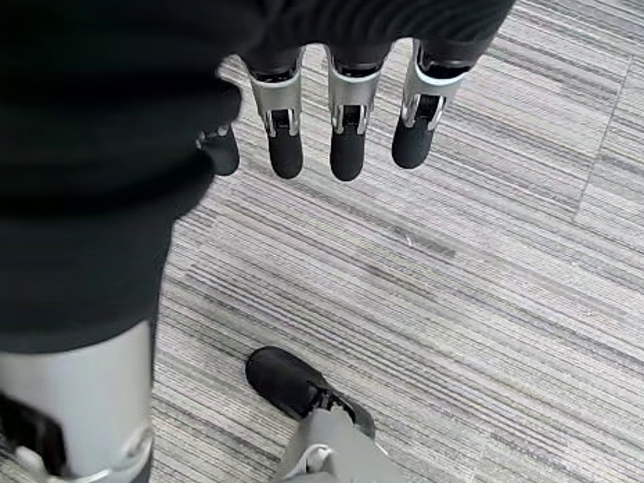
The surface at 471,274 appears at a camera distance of 61.5 cm.
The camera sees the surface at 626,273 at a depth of 62.2 cm.
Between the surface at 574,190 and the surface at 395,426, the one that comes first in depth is the surface at 395,426.
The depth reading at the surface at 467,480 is 53.6 cm.
